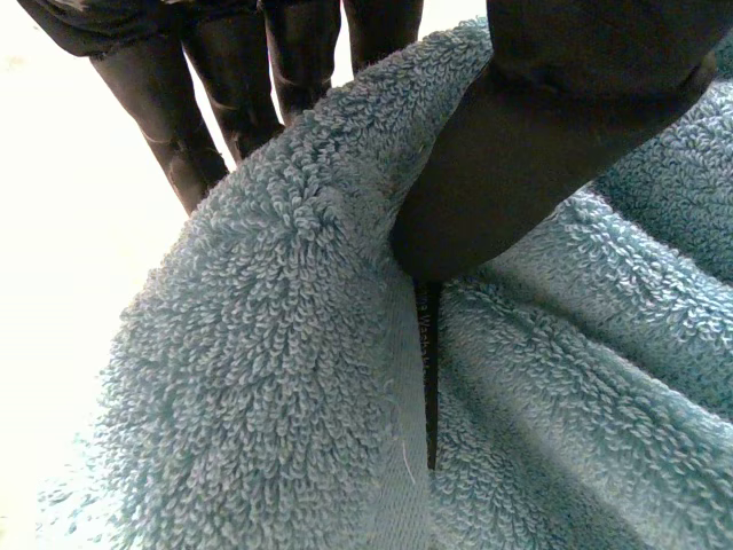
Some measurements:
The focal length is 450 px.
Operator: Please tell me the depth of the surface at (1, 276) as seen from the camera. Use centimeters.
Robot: The camera sees the surface at (1, 276) at a depth of 52.2cm.
